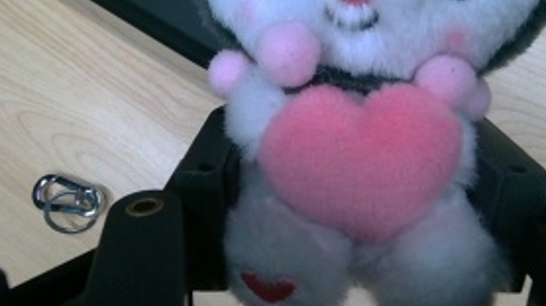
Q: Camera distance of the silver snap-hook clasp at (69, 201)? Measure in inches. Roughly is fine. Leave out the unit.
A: 11
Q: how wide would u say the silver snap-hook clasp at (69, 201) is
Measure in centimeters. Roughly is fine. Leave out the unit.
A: 4
